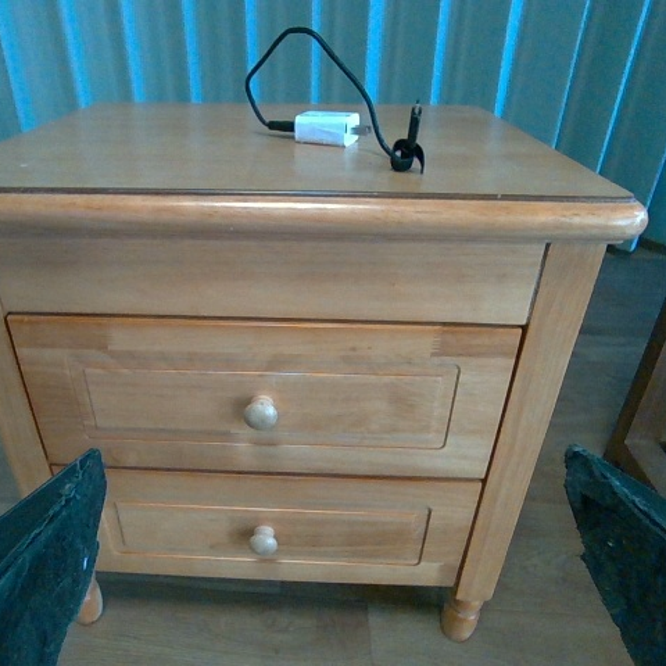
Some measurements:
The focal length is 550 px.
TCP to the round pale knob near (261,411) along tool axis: 0.25 m
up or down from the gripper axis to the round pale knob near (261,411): down
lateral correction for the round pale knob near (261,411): left
